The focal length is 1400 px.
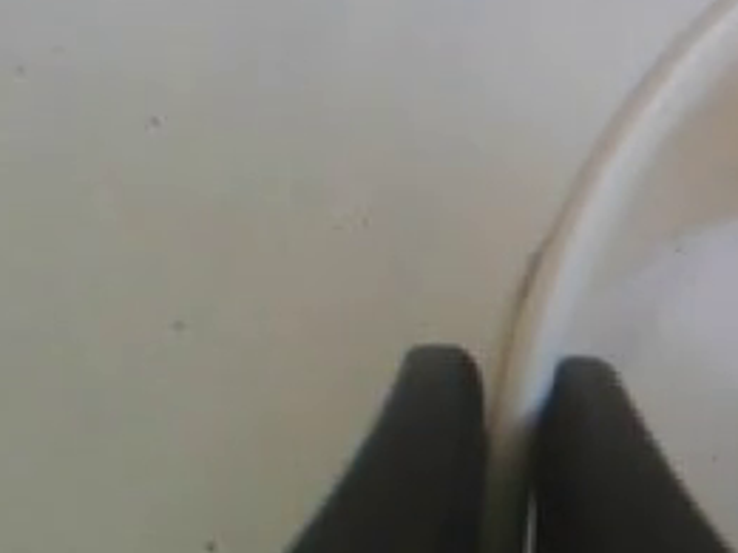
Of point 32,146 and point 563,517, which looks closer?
point 563,517

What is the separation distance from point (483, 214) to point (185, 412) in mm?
48

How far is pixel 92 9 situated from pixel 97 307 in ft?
0.124

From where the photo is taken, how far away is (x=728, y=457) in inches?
7.49

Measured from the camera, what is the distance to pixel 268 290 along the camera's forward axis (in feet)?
0.614

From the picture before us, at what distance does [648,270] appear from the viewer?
18.5cm

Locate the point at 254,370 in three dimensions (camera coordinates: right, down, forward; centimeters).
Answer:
(-1.5, 1.2, 18.7)

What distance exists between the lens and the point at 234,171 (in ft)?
0.612

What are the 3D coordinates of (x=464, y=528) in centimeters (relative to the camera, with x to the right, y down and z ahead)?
(0.7, 1.8, 10.5)

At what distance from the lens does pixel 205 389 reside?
0.608 feet

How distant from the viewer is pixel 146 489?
0.602ft

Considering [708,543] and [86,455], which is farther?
[86,455]

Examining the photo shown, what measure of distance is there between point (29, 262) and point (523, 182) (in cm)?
6.6

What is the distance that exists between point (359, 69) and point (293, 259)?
27 mm

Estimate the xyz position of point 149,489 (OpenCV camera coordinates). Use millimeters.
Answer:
(-27, 26, 184)

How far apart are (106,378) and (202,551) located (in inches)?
0.99

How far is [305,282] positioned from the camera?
0.188 metres

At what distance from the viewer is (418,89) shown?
19.2 centimetres

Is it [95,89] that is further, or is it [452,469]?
[95,89]

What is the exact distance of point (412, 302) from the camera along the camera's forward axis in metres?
0.192

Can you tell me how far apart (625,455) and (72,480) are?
9.3 cm
